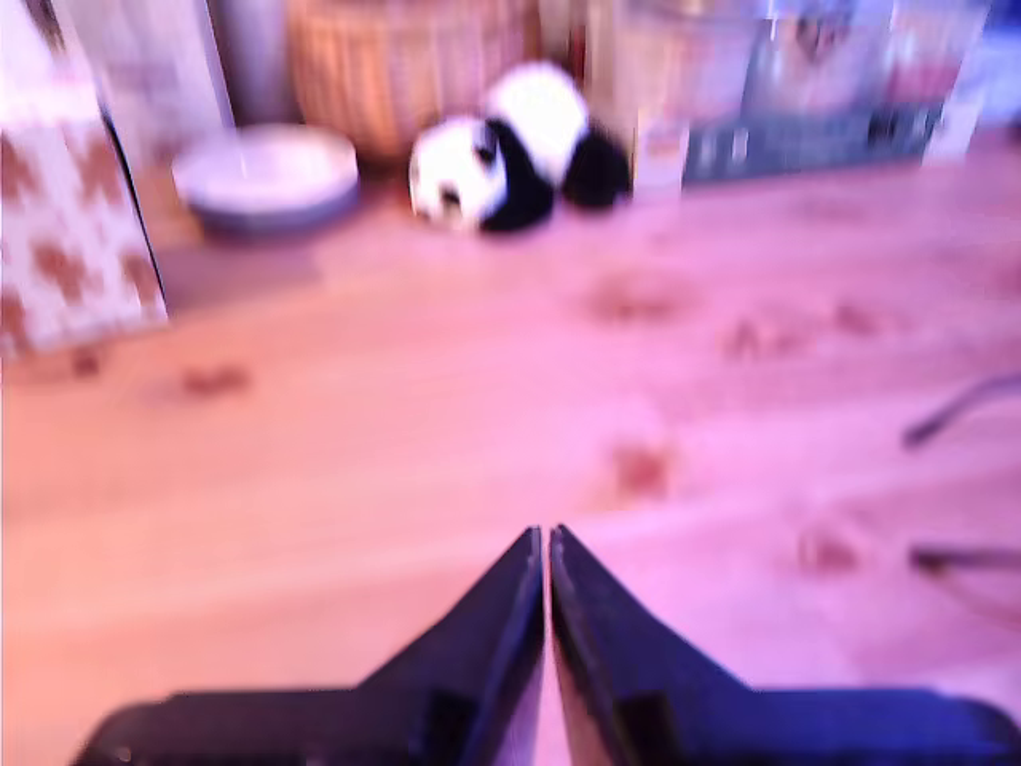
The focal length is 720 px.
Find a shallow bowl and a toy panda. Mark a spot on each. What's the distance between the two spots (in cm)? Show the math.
Shallow bowl: at (264, 173), depth ≈ 51.9 cm
Toy panda: at (503, 150), depth ≈ 49.3 cm
Difference in the image plane ≈ 17.2 cm
Depth difference = 51.9 − 49.3 = 2.6 cm
Distance = √(difference in the image plane² + depth difference²) = √(17.2² + 2.6²) = 17.4 cm
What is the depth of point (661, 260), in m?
0.472
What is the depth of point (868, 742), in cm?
5.2
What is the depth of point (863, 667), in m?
0.253
